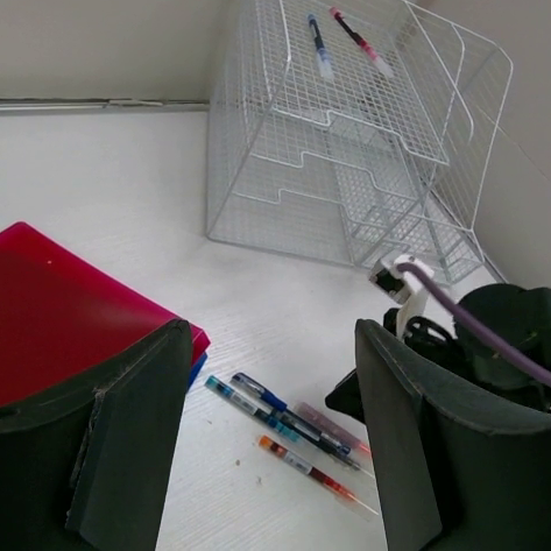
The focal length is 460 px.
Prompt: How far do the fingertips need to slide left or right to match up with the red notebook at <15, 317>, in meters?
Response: About 0.247 meters to the left.

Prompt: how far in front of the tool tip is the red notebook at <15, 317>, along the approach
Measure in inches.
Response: 6.1 inches along the approach axis.

